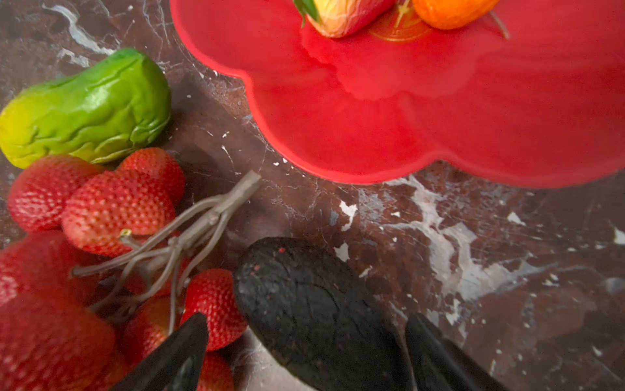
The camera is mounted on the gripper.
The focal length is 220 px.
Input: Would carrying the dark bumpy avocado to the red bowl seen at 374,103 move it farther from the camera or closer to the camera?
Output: farther
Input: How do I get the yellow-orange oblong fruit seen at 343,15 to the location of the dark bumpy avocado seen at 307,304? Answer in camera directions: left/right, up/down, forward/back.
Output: left 2.1 cm, then down 13.1 cm, then back 3.5 cm
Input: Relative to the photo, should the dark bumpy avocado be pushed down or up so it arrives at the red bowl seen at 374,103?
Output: up
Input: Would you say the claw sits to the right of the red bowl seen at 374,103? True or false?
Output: false
